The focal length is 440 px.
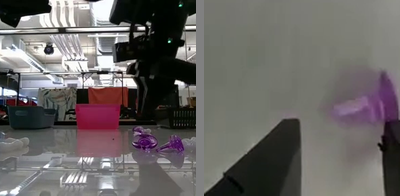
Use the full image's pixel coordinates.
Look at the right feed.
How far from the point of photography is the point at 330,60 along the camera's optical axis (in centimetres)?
14.0

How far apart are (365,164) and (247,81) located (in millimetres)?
49

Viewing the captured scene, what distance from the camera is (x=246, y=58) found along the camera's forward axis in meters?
0.133

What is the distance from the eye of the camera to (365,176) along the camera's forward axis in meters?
0.151

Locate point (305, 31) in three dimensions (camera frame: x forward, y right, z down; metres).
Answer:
(0.137, 0.001, -0.021)

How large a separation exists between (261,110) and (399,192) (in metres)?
0.057

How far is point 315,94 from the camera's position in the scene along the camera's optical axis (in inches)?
5.55

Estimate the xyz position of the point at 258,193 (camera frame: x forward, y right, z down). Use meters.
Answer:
(0.070, -0.007, 0.015)

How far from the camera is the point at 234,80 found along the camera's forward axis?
13.4cm

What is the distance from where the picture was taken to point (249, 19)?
5.18 inches

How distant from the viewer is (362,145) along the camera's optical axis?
14.8 centimetres

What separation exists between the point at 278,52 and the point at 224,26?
0.060ft

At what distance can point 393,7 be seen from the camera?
14.3 cm
